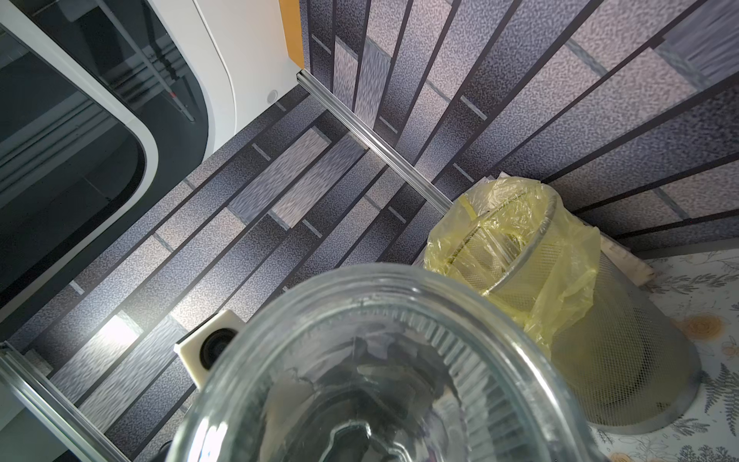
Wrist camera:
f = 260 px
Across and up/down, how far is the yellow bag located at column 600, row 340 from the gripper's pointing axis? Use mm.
272 mm to the right / 159 mm down
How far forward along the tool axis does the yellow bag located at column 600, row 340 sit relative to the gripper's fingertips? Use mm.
approximately 164 mm
